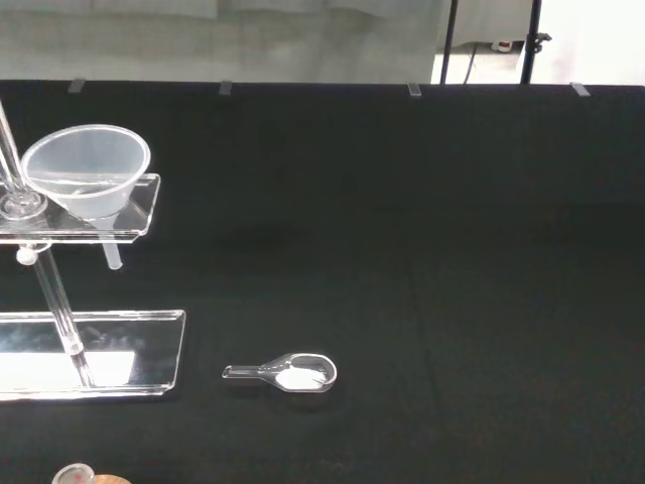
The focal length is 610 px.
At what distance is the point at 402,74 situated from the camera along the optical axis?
4.123 ft

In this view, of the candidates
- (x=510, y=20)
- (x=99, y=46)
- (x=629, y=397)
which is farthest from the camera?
(x=510, y=20)

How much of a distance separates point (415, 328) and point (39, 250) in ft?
1.188

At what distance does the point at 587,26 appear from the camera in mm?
1299

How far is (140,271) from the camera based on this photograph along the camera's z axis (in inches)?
27.02

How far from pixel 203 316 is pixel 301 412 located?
0.154m

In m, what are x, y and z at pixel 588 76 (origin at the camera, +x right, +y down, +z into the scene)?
(0.571, -0.363, 1.351)

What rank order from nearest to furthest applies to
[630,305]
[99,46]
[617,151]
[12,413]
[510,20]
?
[12,413] → [630,305] → [617,151] → [99,46] → [510,20]

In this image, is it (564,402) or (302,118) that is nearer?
(564,402)

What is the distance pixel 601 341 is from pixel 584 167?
32.4 centimetres

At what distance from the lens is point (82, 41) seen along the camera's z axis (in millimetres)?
1174

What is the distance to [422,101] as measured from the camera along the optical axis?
0.998 metres

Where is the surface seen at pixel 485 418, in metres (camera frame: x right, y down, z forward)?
(0.145, 0.160, 0.564)

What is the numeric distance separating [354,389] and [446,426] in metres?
0.090

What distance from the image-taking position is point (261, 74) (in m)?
1.237

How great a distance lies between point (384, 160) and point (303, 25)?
447 mm

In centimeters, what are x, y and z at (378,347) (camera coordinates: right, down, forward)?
(5.3, 10.5, 61.9)

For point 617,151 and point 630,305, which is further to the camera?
point 617,151

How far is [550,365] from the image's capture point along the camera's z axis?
612 mm

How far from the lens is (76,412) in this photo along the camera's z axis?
552mm

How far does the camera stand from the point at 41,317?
0.630 m

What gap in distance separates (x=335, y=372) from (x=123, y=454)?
0.643 feet

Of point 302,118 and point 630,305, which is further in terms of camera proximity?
point 302,118
